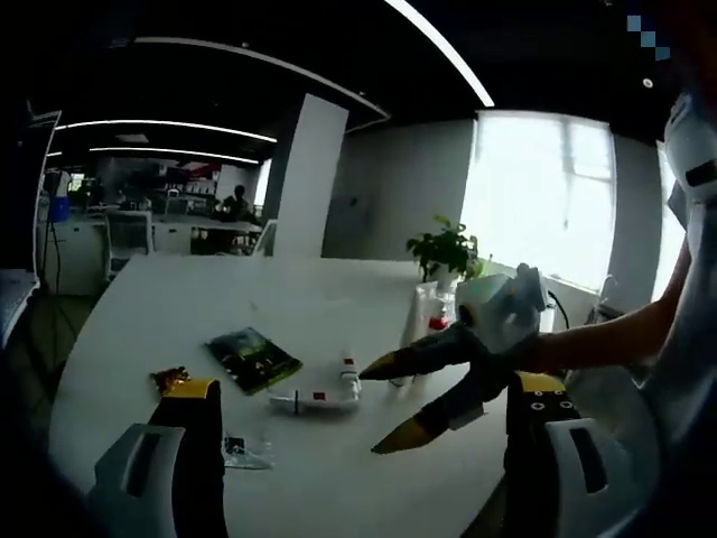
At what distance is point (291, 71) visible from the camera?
2.031 m

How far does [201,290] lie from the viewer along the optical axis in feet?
1.808

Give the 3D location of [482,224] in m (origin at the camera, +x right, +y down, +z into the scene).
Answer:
(1.324, -0.491, 2.380)

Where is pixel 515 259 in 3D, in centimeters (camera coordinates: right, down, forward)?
(160.0, -9.8, 212.3)

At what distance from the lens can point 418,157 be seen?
2856mm

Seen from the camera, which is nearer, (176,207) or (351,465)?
(351,465)

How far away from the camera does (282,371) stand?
0.339 meters

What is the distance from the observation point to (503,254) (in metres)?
2.220

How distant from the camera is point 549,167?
1.761 m

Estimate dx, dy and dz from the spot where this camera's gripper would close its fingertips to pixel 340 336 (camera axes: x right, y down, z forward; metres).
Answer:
(-0.048, 0.097, 0.375)

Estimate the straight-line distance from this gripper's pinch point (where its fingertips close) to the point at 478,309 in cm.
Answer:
10.6

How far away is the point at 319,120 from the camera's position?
2.644m

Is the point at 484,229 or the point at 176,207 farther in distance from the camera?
the point at 176,207

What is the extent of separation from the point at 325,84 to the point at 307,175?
4.149ft

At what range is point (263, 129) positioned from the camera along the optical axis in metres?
4.001

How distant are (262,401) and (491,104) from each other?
289.6 cm

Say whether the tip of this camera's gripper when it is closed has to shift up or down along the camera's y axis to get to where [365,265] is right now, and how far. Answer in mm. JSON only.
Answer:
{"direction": "up", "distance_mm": 73}

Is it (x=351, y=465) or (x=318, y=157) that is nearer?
(x=351, y=465)

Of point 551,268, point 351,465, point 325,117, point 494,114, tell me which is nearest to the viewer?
point 351,465

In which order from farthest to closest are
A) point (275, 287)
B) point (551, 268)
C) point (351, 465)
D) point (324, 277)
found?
point (551, 268) → point (324, 277) → point (275, 287) → point (351, 465)

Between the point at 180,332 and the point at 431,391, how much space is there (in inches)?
18.74

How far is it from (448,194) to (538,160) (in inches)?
46.79

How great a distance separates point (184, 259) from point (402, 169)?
290.4cm

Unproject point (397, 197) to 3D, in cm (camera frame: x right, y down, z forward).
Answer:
(45.6, -95.9, 309.0)

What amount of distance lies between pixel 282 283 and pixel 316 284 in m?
0.124

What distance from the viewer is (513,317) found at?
158 mm

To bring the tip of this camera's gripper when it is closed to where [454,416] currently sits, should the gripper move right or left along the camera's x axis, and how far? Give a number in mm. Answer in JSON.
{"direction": "right", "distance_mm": 76}
